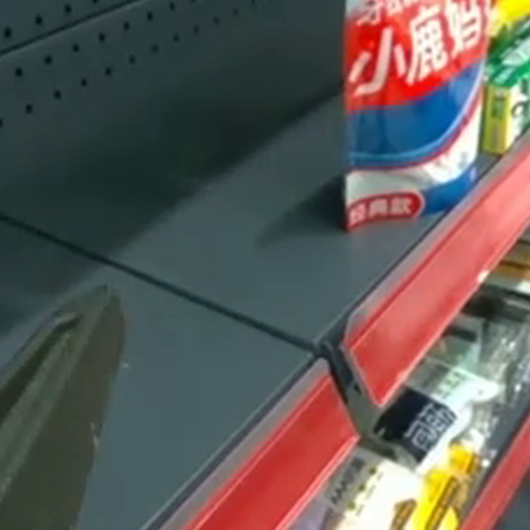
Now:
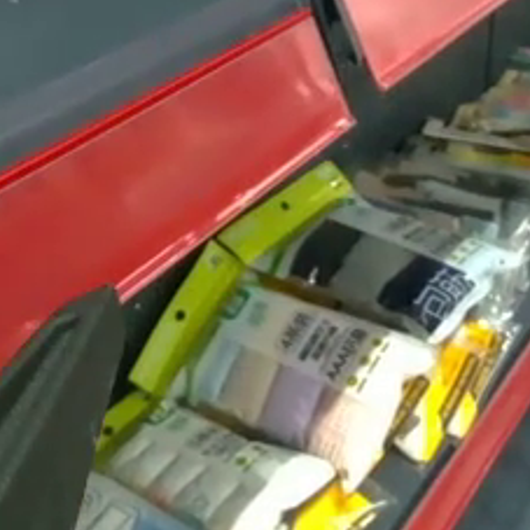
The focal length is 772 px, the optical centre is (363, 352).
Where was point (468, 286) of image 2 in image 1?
[450, 419]
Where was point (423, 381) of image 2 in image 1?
[411, 503]
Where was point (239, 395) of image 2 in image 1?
hidden
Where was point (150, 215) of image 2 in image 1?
out of view
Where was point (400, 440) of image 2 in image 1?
out of view
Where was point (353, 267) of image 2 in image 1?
hidden
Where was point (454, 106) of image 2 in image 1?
hidden
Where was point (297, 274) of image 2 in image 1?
hidden
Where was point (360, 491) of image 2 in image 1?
out of view
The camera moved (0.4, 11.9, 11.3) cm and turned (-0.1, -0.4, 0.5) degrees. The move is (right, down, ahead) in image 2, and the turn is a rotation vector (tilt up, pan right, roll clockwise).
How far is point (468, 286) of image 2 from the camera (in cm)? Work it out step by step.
Match in image 1: (450, 419)
Lens distortion: small
With the camera's turn undone = (450, 419) rotated by (0.1, 0.4, -0.5) degrees = (456, 417)
Shift in y = 417 - 286 = 131 px
Pixels from centre = 417 - 352 = 65 px
Depth = (focal length × move down - pixels from centre × move ahead) / shift = (772 × 11.9 - 65 × 11.3) / 131 = (9186.8 - 734.5) / 131 = 8452.3 / 131 = 64.5 cm
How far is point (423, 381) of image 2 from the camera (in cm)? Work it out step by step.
Match in image 1: (411, 503)
Lens distortion: small
With the camera's turn undone = (411, 503) rotated by (0.1, 0.4, -0.5) degrees = (418, 501)
Shift in y = 501 - 381 = 120 px
Pixels from centre = 501 - 352 = 149 px
Depth = (focal length × move down - pixels from centre × move ahead) / shift = (772 × 11.9 - 149 × 11.3) / 120 = (9186.8 - 1683.7) / 120 = 7503.1 / 120 = 62.5 cm
